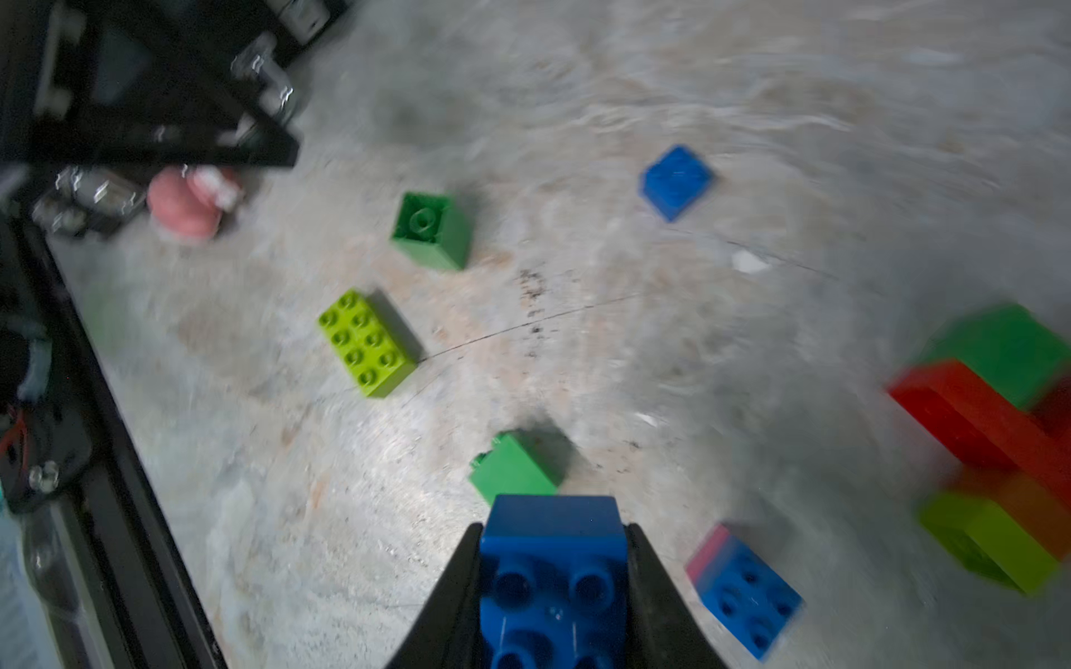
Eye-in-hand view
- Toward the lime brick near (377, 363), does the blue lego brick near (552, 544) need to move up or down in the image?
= up
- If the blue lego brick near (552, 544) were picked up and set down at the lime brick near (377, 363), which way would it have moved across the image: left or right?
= left
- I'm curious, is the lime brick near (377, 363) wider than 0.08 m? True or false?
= False.
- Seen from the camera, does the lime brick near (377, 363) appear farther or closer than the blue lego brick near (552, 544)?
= farther
